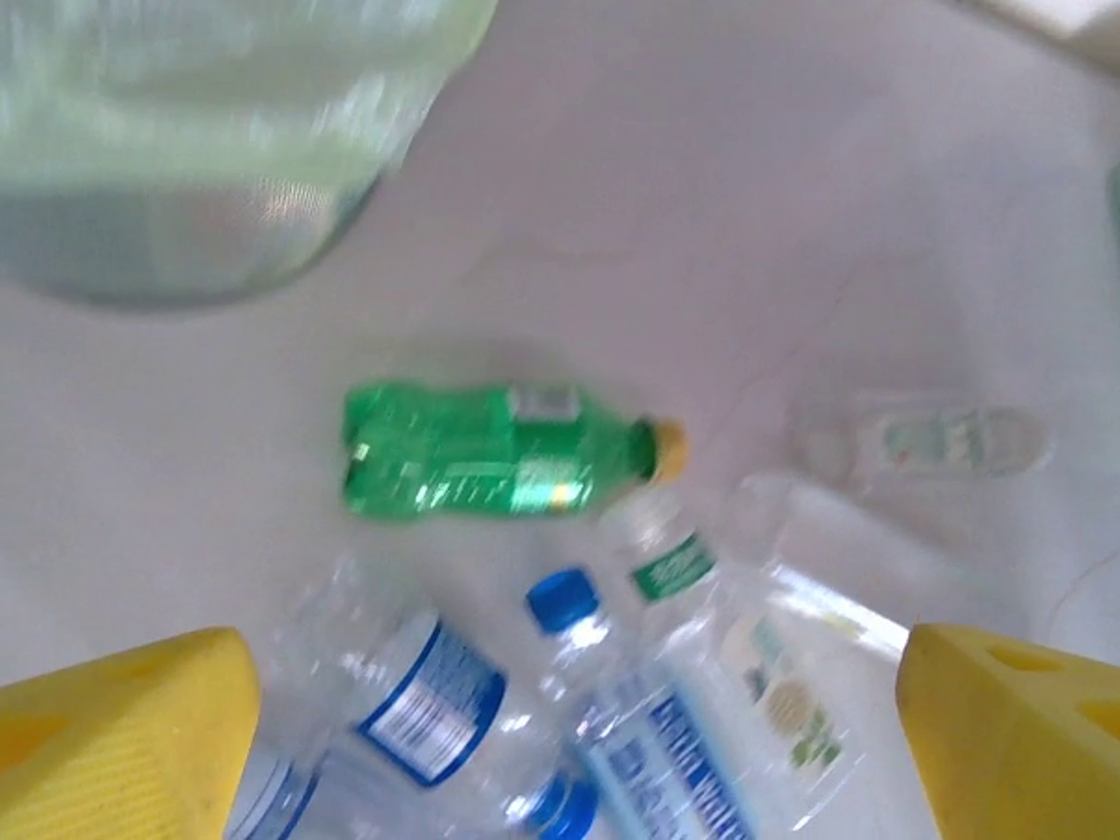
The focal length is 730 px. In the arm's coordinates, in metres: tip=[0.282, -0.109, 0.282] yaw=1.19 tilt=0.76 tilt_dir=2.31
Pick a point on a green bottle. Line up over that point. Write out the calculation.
Green bottle: at (498, 446)
Where the gripper would land: (359, 593)
Error right in the image ≈ 0.049 m
Error up in the image ≈ 0.061 m
Image right, in the arm's axes = (cos(yaw), sin(yaw)) = (cos(1.19), sin(1.19)) = (0.372, 0.928)
Image up, in the arm's axes = (-sin(yaw), cos(yaw)) = (-0.928, 0.372)
Move = error right · image right + error up · image up = 0.049 · (0.372, 0.928) + 0.061 · (-0.928, 0.372) = (-0.038, 0.068) m
New position = tip + move = (0.282, -0.109) + (-0.038, 0.068) = (0.244, -0.041) m
Length of the move = √((-0.038)² + 0.068²) = 0.078 m
Lined up before the move (within 0.02 m)? 0.078 ≥ 0.02, so no
